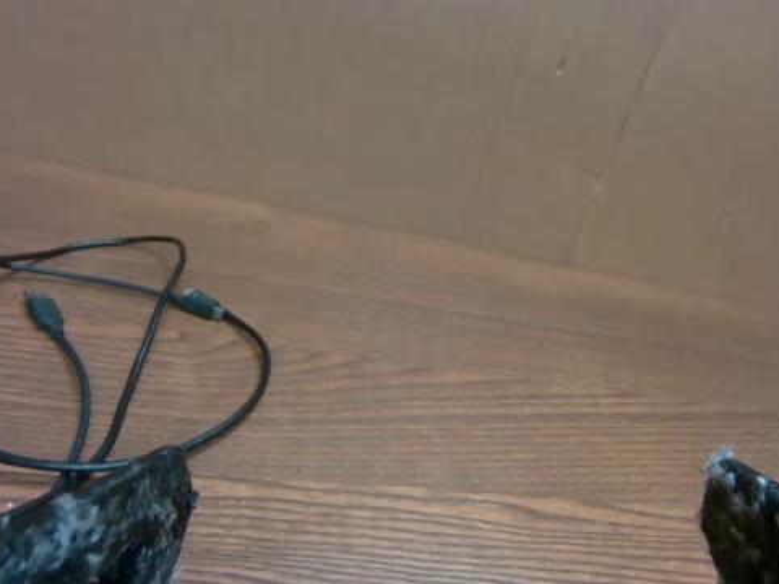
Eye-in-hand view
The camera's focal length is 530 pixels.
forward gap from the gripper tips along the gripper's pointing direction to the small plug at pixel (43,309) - 0.22m.
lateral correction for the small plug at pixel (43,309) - Left.
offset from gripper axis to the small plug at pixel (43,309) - Left 0.26m, then down 0.08m.
